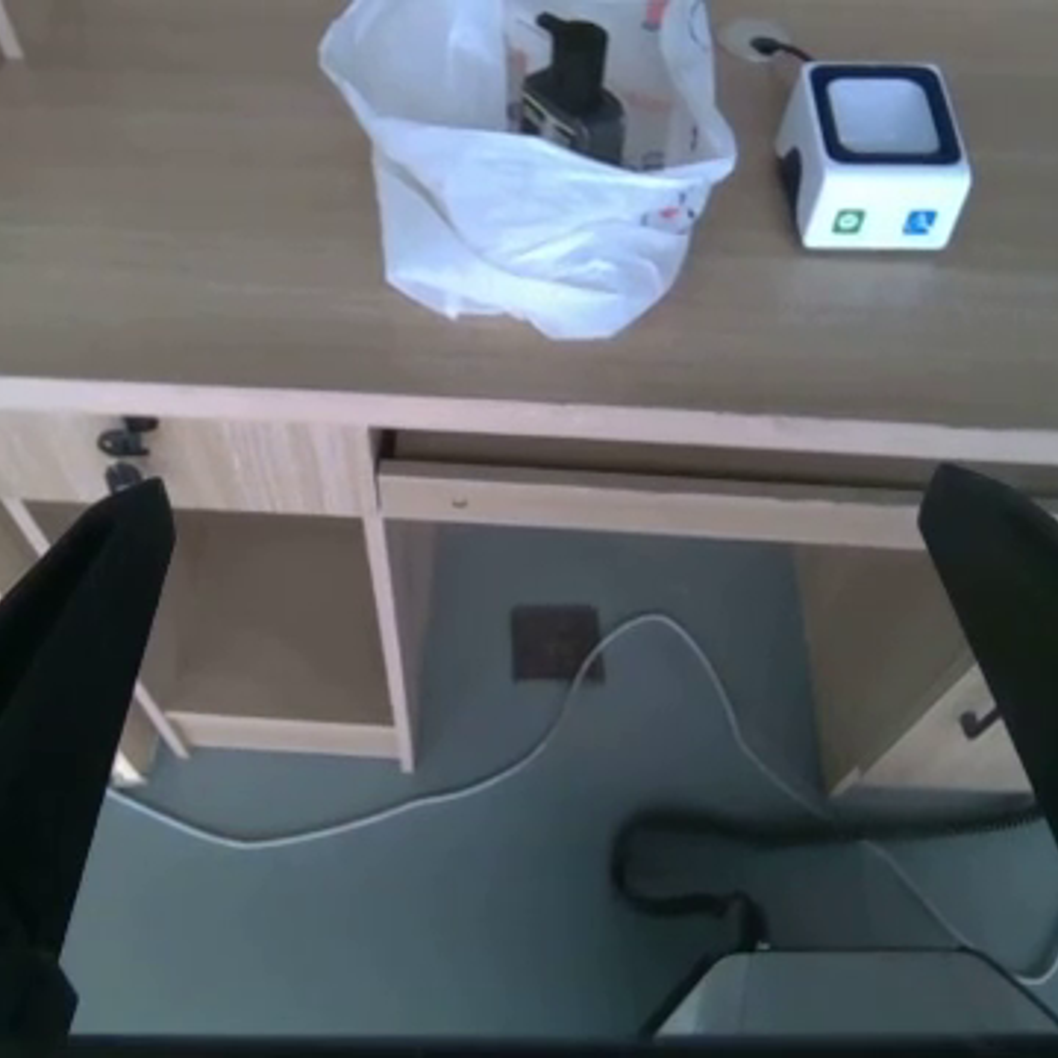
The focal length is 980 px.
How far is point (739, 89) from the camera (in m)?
0.711
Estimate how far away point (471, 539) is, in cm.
132.0
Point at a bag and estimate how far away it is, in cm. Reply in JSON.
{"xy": [524, 177], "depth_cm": 50.5}
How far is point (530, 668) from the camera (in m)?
1.213
